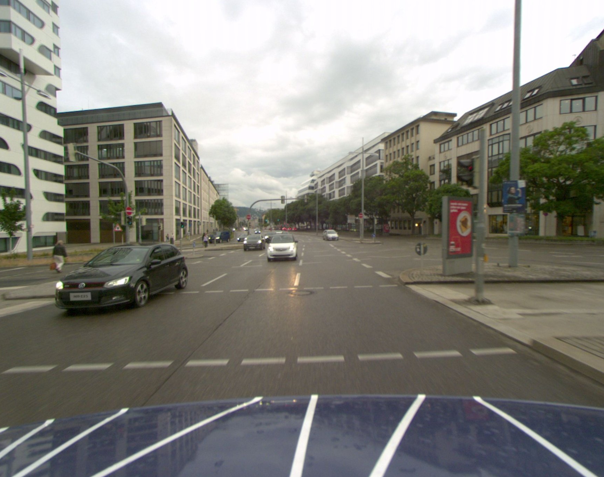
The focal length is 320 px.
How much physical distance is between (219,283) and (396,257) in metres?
10.7

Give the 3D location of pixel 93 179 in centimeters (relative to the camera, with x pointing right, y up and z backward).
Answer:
(-3914, 1103, -6128)

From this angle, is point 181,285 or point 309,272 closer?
point 181,285

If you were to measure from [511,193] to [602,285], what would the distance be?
400 cm

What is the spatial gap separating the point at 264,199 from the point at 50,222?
111ft

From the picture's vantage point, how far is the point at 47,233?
48724 millimetres

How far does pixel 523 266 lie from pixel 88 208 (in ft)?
232

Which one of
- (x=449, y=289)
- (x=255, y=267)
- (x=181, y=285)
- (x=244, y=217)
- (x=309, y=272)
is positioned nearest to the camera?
(x=449, y=289)

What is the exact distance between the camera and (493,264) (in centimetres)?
1388

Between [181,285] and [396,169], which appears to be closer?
[181,285]

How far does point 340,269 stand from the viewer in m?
13.4

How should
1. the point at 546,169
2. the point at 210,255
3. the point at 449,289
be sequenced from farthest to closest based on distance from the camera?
the point at 546,169 > the point at 210,255 > the point at 449,289

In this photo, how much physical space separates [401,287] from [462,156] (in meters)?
54.1

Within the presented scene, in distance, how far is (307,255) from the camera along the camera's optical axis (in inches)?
898

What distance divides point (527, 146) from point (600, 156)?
24.8 feet

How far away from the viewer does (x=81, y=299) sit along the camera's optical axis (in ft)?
21.4

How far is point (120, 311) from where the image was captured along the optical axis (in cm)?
682

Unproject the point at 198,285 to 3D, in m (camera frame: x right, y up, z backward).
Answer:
(-3.51, -1.60, -10.94)

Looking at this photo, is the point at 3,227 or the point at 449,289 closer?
the point at 449,289

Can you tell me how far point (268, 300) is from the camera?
800 cm

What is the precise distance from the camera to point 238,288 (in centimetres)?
1011

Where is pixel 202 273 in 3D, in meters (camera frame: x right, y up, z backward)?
(-4.44, -1.58, -14.39)

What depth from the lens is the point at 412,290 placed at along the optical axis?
8.26 m
